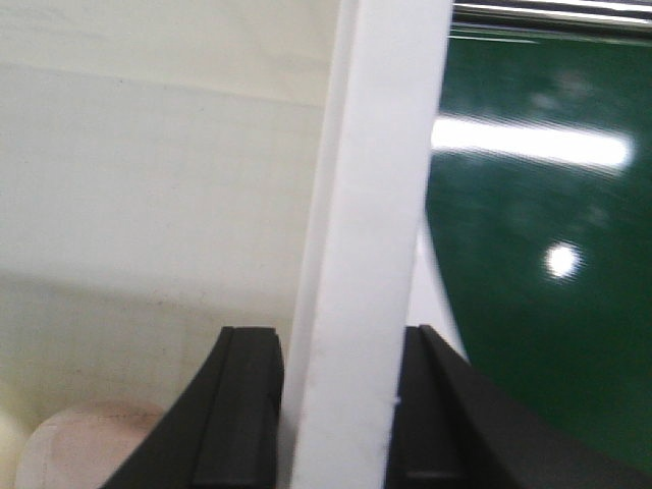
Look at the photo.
Of point (352, 93) and point (109, 330), the one nearer the lens is point (352, 93).
When point (548, 370) and point (192, 121) are compared by camera distance, the farther is point (548, 370).
The 3D distance between point (221, 254) and point (192, 121) comes to 8 cm.
The range from the camera to point (406, 338) is 11 cm.
